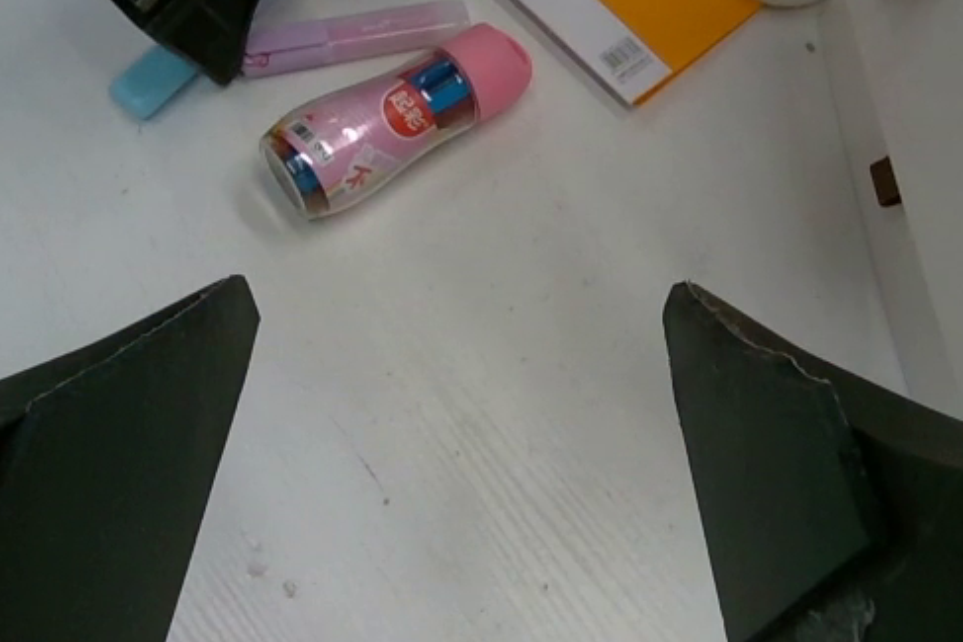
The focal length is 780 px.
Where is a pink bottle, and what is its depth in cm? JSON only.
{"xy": [339, 145], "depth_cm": 32.9}
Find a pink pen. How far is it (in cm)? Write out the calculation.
Pixel: (295, 46)
Endpoints: (245, 55), (467, 17)
Size in the image = √((467 - 245)² + (55 - 17)²) = 225 px
True size ≈ 11.4 cm
Distance from the camera = focal length × true size / size in the image = 780 × 11.4 / 225 = 39.5 cm
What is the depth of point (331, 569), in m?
0.303
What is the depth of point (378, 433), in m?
0.326
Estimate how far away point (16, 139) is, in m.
0.360
